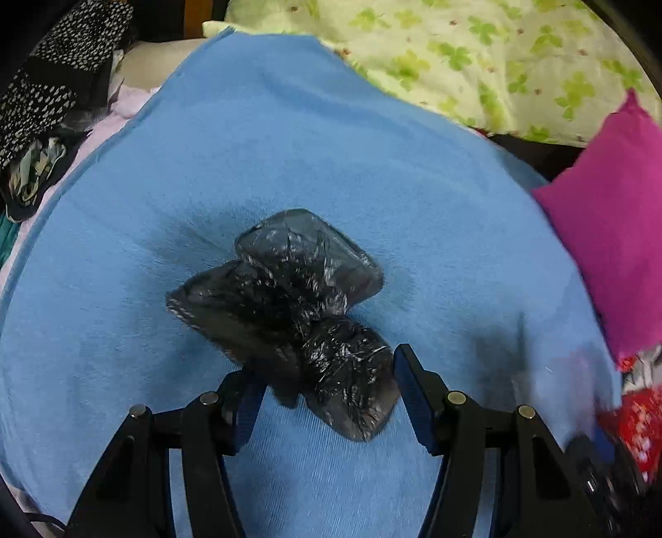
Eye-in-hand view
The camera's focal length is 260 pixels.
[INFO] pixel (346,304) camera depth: 118mm
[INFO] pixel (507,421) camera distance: 63mm
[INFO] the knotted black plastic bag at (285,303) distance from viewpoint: 112mm
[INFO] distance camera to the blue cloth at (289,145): 236mm
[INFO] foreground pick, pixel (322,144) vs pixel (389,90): Pixel (322,144)
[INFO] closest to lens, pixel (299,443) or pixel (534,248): Pixel (299,443)
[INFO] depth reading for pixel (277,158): 222mm
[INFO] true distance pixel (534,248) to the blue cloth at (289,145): 329mm
